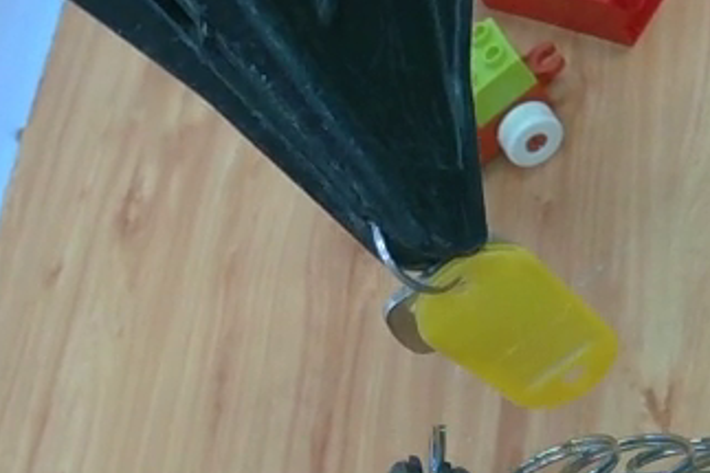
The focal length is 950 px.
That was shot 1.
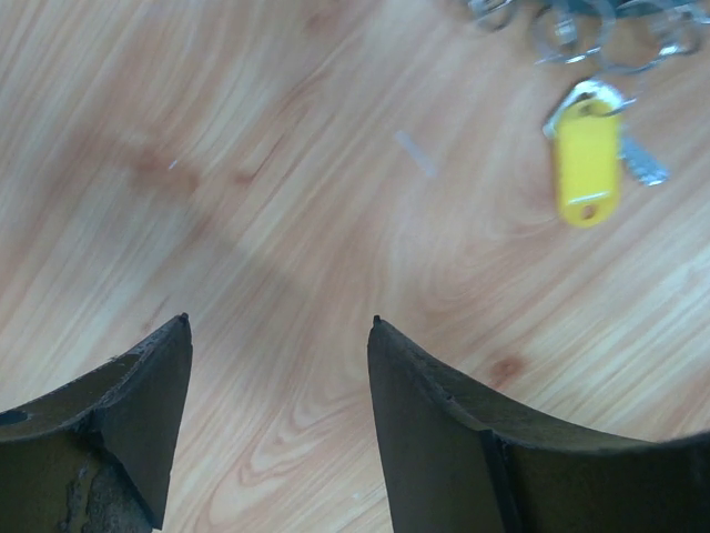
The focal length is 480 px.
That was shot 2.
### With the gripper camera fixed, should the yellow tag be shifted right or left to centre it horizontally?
Left.

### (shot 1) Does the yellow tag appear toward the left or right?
Right.

